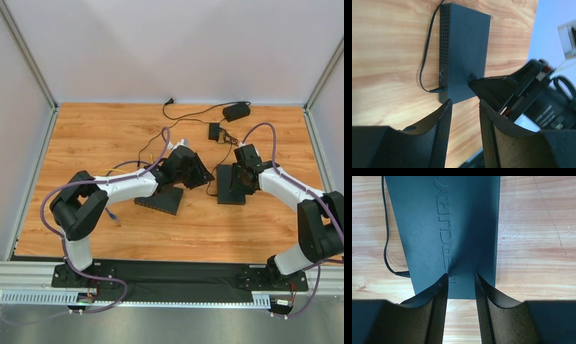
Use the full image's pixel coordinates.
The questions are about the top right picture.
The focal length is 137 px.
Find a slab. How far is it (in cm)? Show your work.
Pixel: (464, 45)
Edge pixels: (464, 100), (465, 7)
Apparent size = sqrt((465 - 464)^2 + (100 - 7)^2) = 93 px
Real size: about 15.7 cm
Distance from the camera = focal length * real size / apparent size = 137 * 15.7 / 93 = 23.1 cm
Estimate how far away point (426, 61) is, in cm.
21.0
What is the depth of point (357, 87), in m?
0.154
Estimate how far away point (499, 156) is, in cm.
6.2
